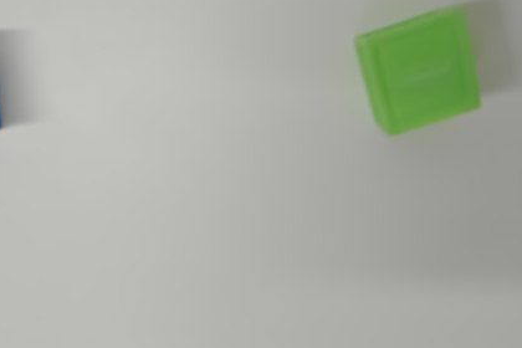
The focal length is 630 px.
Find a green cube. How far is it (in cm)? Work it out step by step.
Position in the image: (416, 60)
Edge pixels: (405, 21), (437, 121)
Span in the image = √((437 - 405)² + (121 - 21)²) = 105 px
True span ≈ 5.6 cm
Depth = focal length · true span / span in the image = 630 · 5.6 / 105 = 33.6 cm
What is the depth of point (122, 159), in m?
0.404
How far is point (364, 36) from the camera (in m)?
0.356
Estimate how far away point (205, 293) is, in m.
0.432
